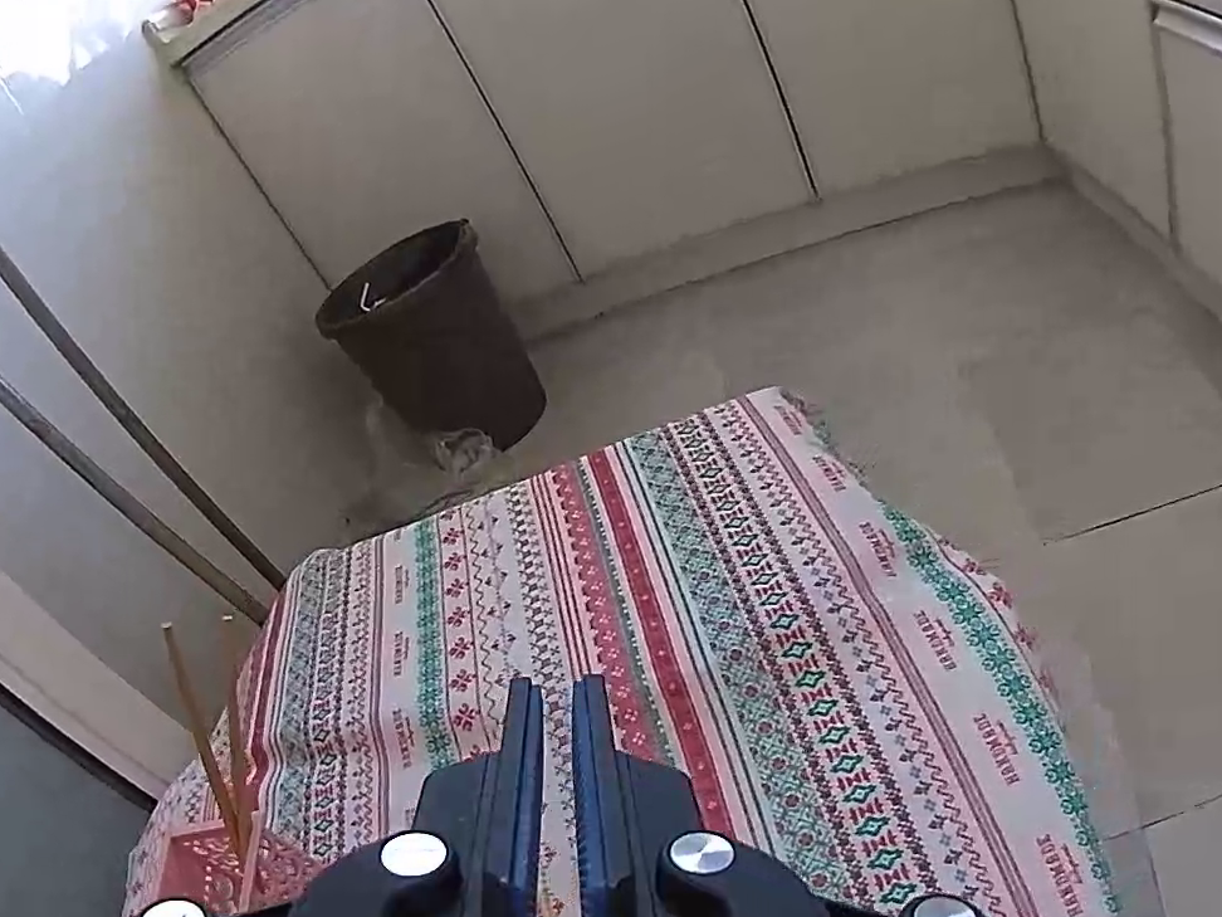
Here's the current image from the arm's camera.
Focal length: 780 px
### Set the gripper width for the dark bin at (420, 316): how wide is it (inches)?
~8.6 inches

